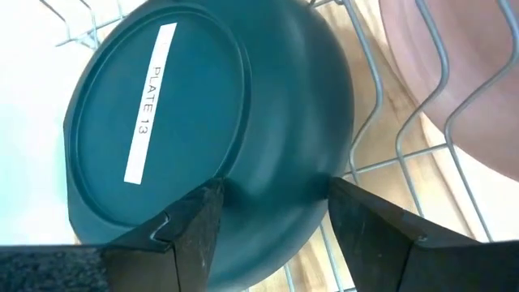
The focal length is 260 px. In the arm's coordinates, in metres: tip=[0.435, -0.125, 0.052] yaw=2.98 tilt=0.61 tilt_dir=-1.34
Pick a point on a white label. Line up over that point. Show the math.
White label: at (138, 154)
Going straight down, the gripper lands at: (284, 188)
Offset right in the picture ≈ -0.074 m
Offset up in the picture ≈ 0.017 m
Picture right, in the arm's axes = (cos(yaw), sin(yaw)) = (cos(2.98), sin(2.98)) = (-0.987, 0.161)
Picture up, in the arm's axes = (-sin(yaw), cos(yaw)) = (-0.161, -0.987)
Move = offset right × picture right + offset up × picture up = -0.074 × (-0.987, 0.161) + 0.017 × (-0.161, -0.987) = (0.070, -0.029) m
New position = tip + move = (0.435, -0.125) + (0.070, -0.029) = (0.505, -0.154) m
Distance to move = √(0.070² + (-0.029)²) = 0.076 m
Lined up before the move (within 0.02 m)? 0.076 ≥ 0.02, so no
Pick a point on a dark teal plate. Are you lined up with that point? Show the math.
Dark teal plate: at (224, 104)
Going straight down, the gripper lands at: (284, 188)
Offset right in the picture ≈ -0.024 m
Offset up in the picture ≈ 0.036 m
Picture right, in the arm's axes = (cos(yaw), sin(yaw)) = (cos(2.98), sin(2.98)) = (-0.987, 0.161)
Picture up, in the arm's axes = (-sin(yaw), cos(yaw)) = (-0.161, -0.987)
Move = offset right × picture right + offset up × picture up = -0.024 × (-0.987, 0.161) + 0.036 × (-0.161, -0.987) = (0.018, -0.039) m
New position = tip + move = (0.435, -0.125) + (0.018, -0.039) = (0.453, -0.164) m
Distance to move = √(0.018² + (-0.039)²) = 0.043 m
Lined up (within 0.02 m)? 0.043 ≥ 0.02, so no
